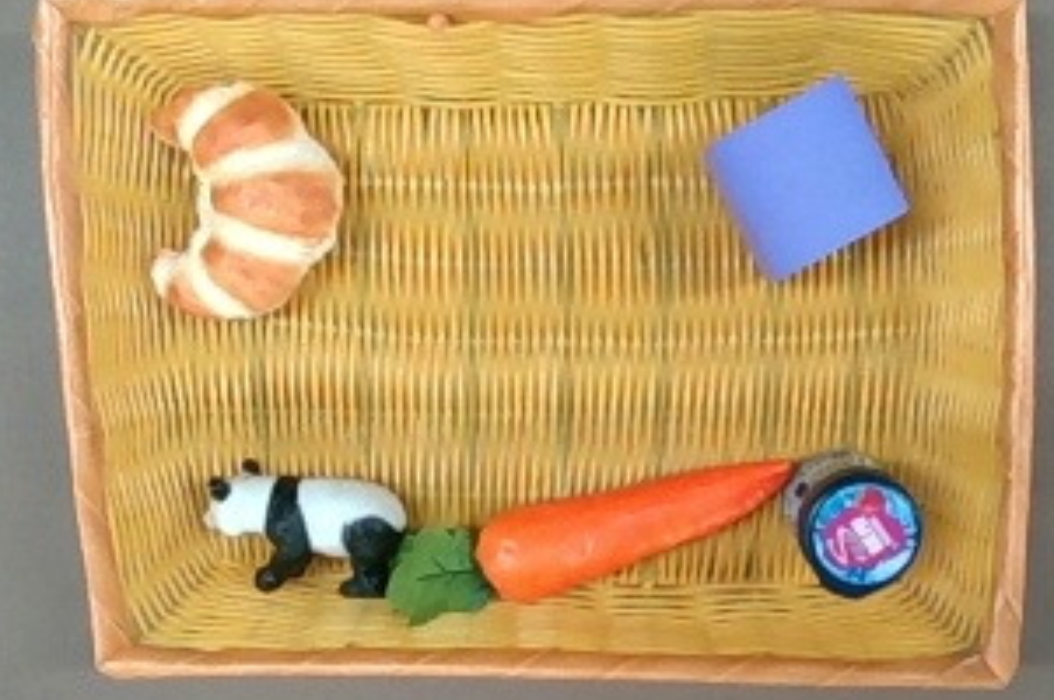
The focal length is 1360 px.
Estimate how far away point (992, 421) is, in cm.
56.0
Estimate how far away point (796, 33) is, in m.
0.547
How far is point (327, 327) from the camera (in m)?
0.614
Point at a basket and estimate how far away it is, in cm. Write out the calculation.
Pixel: (544, 320)
Edges: (61, 334), (1031, 334)
Apparent size = 1031 − 61 = 970 px
Actual size ≈ 39.8 cm
Distance from the camera = focal length × actual size / apparent size = 1360 × 39.8 / 970 = 55.8 cm
